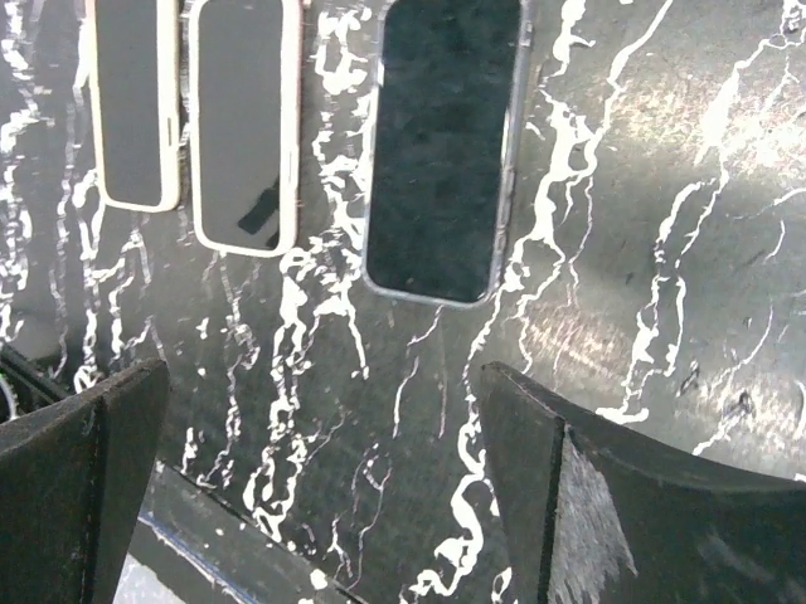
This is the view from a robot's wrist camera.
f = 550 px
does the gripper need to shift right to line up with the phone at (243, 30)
no
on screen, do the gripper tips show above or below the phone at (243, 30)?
below
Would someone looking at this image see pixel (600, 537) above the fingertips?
no
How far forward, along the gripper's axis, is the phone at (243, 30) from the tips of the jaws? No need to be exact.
10 inches
